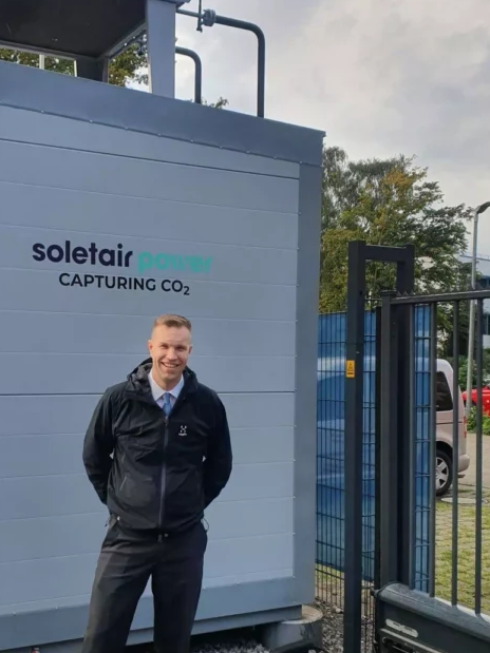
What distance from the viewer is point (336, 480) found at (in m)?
5.45

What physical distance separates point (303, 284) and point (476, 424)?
163 cm

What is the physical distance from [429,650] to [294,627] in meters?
1.25

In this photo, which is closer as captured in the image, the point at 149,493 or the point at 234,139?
the point at 149,493

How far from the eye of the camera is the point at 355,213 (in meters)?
35.6

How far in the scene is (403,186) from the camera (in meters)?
33.7

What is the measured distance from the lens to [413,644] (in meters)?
3.60

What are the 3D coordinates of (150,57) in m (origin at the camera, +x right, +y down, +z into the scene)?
(-0.56, -1.59, 4.80)

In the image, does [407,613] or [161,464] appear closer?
[161,464]

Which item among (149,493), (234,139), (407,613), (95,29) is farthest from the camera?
(95,29)

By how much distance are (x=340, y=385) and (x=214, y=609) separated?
1.87 m

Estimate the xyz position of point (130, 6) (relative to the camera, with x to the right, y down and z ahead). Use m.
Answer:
(-0.71, -1.96, 4.99)

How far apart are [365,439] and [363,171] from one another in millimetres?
40891

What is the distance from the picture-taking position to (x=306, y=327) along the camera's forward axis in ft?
15.6

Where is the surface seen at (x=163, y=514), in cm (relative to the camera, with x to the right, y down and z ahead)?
(-32, 73, 303)

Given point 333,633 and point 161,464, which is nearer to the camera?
point 161,464

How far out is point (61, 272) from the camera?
12.9 feet

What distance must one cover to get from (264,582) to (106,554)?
5.50ft

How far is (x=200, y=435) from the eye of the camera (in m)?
3.21

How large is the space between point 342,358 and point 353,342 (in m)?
1.18

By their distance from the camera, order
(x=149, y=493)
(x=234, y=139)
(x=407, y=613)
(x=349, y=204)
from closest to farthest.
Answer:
(x=149, y=493) → (x=407, y=613) → (x=234, y=139) → (x=349, y=204)

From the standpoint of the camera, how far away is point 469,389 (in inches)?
168

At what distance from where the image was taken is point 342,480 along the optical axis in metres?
5.45
